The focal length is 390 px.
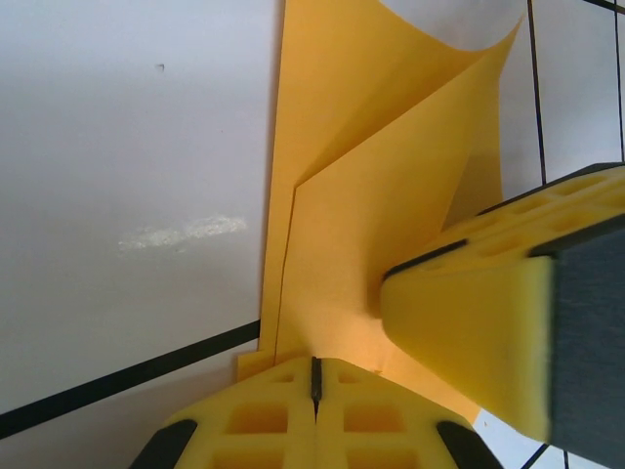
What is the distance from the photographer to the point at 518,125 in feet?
0.508

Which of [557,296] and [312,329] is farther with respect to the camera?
[312,329]

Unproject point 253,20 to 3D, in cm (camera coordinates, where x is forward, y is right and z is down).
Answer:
(8.7, -1.3, -4.9)

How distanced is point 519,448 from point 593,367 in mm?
119

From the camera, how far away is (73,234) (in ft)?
0.221

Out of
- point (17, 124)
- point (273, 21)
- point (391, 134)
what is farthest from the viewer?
point (391, 134)

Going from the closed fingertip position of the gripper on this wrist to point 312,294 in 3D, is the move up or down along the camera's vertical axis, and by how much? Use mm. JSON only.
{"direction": "up", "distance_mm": 20}

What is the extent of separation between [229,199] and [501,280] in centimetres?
5.7

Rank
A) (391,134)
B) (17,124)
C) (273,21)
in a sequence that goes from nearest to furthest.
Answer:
1. (17,124)
2. (273,21)
3. (391,134)

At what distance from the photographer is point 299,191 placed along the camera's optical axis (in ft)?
0.306

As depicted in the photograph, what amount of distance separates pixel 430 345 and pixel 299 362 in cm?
3.0

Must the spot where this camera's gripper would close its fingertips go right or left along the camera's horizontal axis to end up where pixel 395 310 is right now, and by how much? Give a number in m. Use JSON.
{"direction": "right", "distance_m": 0.019}

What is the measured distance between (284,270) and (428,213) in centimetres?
5.3

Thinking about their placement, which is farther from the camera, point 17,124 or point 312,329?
point 312,329

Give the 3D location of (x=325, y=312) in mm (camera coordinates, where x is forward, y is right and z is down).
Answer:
(99, 4, 19)

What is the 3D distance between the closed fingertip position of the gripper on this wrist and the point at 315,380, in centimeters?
1.7

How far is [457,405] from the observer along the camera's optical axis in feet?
0.429

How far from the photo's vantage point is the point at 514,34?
0.498 feet

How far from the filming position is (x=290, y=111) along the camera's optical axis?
3.62 inches

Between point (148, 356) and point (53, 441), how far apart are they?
0.78 inches

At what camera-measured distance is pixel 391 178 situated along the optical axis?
0.110 m

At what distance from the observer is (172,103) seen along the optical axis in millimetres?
77

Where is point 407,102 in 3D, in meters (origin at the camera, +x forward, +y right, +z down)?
(0.115, 0.029, -0.040)

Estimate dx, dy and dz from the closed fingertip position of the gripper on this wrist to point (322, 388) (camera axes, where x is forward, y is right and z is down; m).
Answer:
(-0.019, 0.001, -0.005)

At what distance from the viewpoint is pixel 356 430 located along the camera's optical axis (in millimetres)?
73

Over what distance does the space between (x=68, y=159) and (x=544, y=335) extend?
89 millimetres

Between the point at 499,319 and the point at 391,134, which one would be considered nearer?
the point at 499,319
